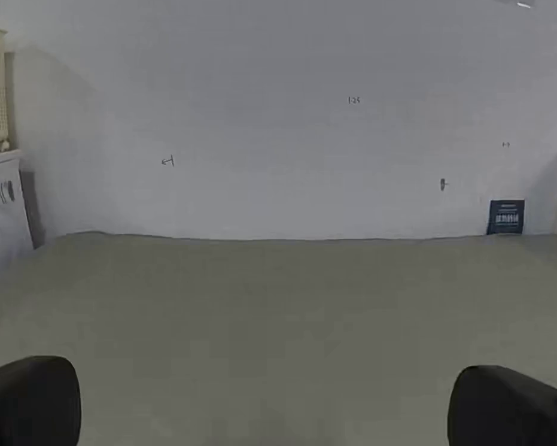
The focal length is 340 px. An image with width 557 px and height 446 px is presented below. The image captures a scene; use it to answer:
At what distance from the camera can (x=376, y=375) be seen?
50.3 centimetres

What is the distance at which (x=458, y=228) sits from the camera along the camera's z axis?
117.8 centimetres

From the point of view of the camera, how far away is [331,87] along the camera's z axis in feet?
3.450

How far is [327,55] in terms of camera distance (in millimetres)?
1021

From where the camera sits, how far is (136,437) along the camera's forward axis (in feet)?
1.214

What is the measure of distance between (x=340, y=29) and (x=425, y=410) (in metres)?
1.075

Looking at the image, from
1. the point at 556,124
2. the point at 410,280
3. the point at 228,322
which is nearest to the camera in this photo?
the point at 228,322

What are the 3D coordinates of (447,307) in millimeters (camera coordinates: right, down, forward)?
(374, 189, 682)

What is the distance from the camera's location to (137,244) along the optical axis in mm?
1079

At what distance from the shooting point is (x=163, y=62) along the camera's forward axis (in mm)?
1038

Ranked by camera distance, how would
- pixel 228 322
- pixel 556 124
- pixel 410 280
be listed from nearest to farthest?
1. pixel 228 322
2. pixel 410 280
3. pixel 556 124

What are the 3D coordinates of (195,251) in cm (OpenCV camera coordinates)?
(-25.5, 8.8, 103.3)

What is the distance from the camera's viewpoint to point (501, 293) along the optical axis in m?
0.710

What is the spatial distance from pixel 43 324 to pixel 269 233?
0.786m

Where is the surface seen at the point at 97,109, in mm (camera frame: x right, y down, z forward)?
(-668, -414, 1092)

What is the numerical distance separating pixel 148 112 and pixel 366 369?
1.041 meters

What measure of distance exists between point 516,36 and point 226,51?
1093 millimetres

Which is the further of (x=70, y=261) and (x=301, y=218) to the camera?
(x=301, y=218)

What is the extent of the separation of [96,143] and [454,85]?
132.2 centimetres

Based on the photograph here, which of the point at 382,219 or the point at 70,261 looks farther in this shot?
the point at 382,219

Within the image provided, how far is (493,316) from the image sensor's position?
2.056ft

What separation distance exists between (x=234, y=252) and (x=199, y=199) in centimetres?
26.9

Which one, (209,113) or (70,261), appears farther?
(209,113)
